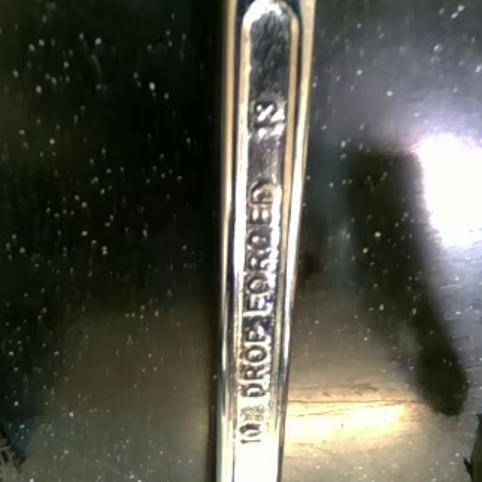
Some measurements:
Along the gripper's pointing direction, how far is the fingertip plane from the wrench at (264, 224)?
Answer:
0.3 in
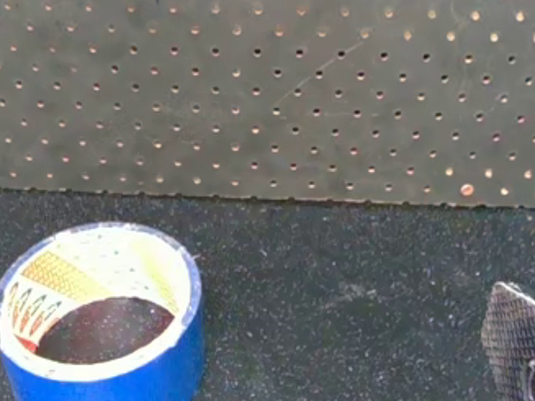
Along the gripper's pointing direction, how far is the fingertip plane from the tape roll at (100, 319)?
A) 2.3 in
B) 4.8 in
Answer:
B
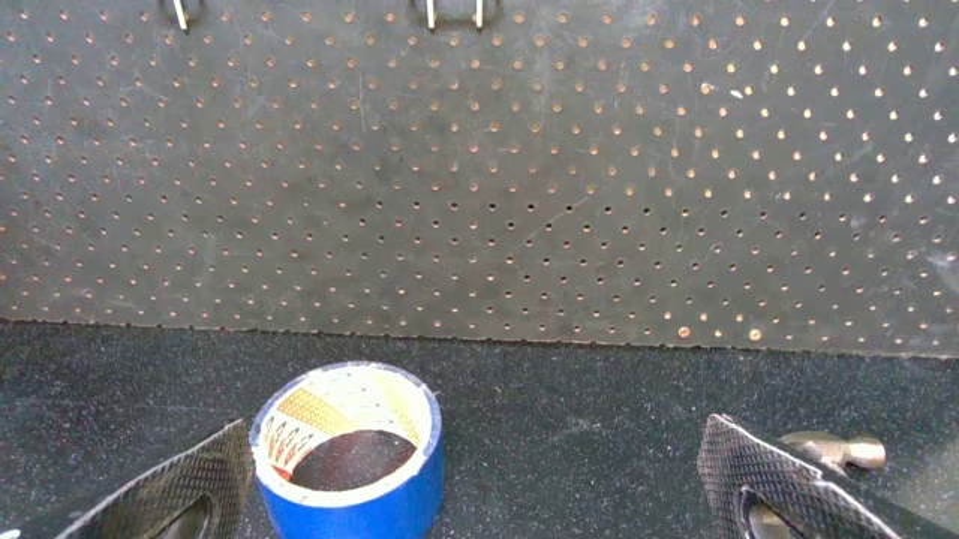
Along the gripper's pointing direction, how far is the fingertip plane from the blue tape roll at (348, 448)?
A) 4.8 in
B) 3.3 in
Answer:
A
